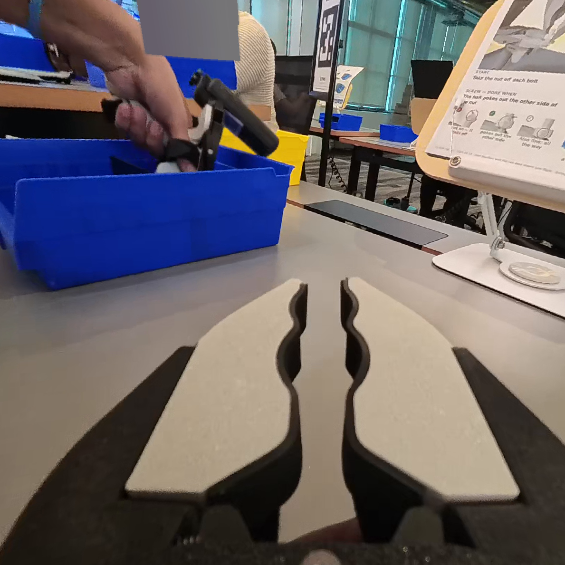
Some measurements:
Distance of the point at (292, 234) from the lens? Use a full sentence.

The camera sees the point at (292, 234) at a depth of 0.575 m.

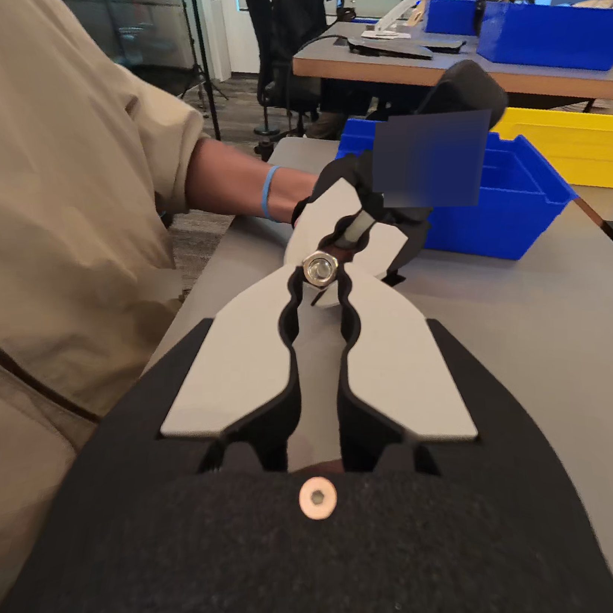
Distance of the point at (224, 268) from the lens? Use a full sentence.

The camera sees the point at (224, 268) at a depth of 0.385 m.

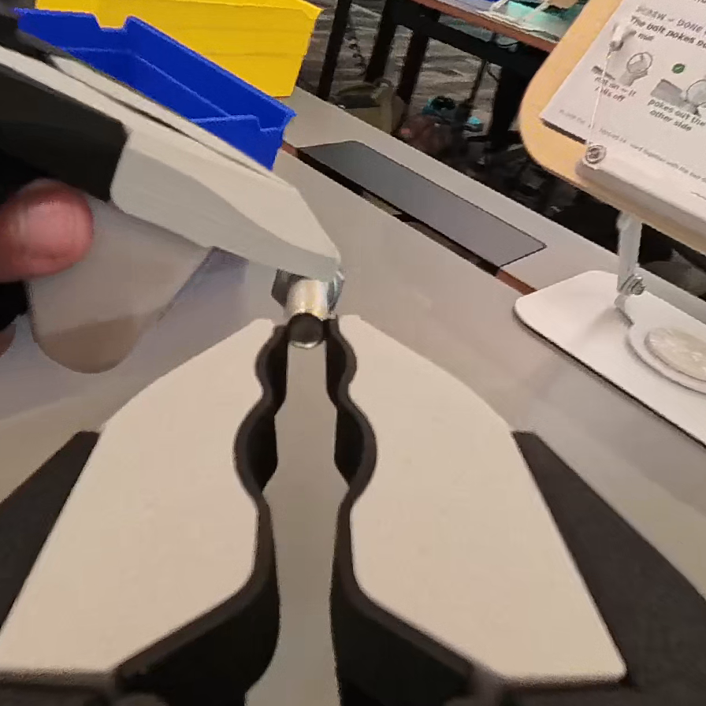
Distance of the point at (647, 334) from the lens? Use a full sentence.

The camera sees the point at (647, 334) at a depth of 0.500 m.

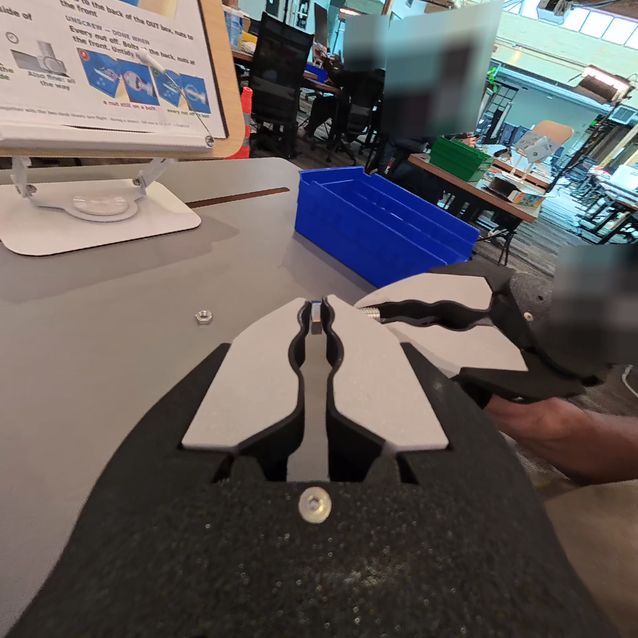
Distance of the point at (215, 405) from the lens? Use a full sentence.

The camera sees the point at (215, 405) at a depth of 0.072 m.

